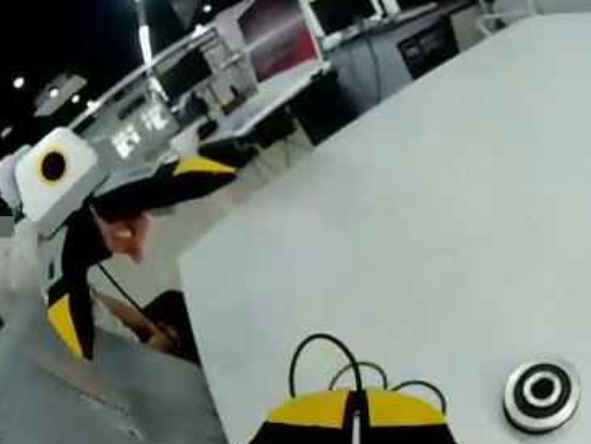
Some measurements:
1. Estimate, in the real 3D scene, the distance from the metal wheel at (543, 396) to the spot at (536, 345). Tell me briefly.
Estimated: 0.047m.
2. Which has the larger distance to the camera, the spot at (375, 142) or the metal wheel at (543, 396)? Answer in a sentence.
The more distant is the spot at (375, 142).
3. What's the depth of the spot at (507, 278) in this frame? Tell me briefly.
Close to 0.206m.
